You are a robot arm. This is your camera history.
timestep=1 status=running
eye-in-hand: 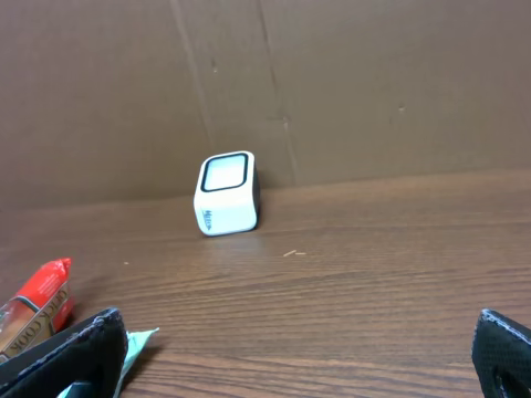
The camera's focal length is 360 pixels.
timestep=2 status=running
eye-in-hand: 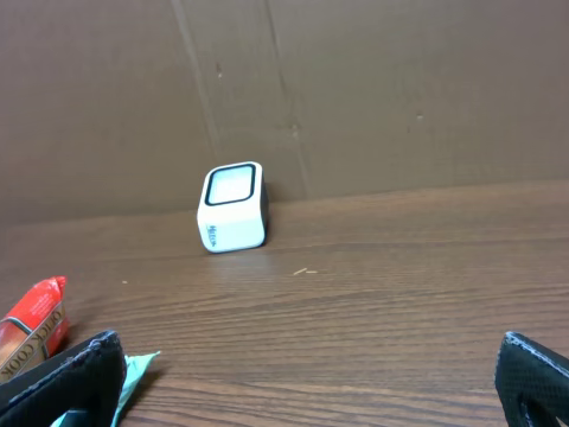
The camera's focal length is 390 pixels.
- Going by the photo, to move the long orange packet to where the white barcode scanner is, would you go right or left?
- right
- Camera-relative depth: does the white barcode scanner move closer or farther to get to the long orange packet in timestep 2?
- closer
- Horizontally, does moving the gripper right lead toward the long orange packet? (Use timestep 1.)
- no
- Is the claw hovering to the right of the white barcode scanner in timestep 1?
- yes
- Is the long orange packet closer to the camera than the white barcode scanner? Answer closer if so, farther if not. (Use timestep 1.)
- closer
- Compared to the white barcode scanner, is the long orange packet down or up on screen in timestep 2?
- down
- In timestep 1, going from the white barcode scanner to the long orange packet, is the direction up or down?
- down
